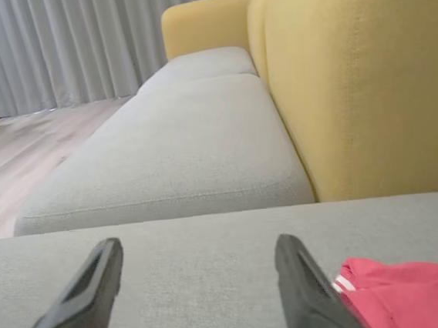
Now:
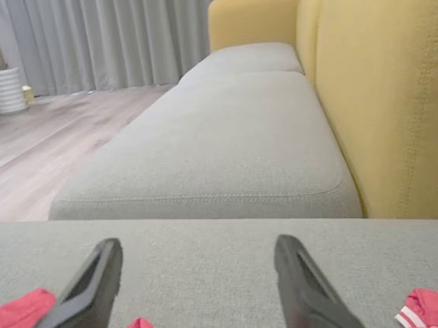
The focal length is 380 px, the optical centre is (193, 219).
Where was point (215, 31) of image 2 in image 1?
[170, 41]
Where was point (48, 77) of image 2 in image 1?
[8, 98]
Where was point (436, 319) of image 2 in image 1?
[363, 282]
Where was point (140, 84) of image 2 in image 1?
[102, 98]
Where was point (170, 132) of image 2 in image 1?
[128, 140]
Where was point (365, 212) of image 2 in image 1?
[317, 197]
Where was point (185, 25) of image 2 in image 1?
[140, 36]
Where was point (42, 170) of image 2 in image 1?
[7, 192]
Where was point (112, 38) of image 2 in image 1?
[69, 54]
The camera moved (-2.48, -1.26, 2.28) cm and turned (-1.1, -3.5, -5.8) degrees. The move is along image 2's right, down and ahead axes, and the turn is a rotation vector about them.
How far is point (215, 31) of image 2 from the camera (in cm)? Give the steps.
In image 1: (170, 41)
Lens distortion: small
Without the rotation = (170, 41) rotated by (1.1, 3.5, 5.8) degrees = (212, 32)
Disparity in x = 212 − 215 = -3 px, too small to triangulate
Depth ≈ 274.5 cm
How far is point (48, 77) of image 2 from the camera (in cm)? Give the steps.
In image 1: (8, 98)
Lens distortion: small
Without the rotation = (8, 98) rotated by (1.1, 3.5, 5.8) degrees = (48, 77)
Disparity in x = 48 − 48 = 0 px, too small to triangulate
Depth ≈ 404.4 cm
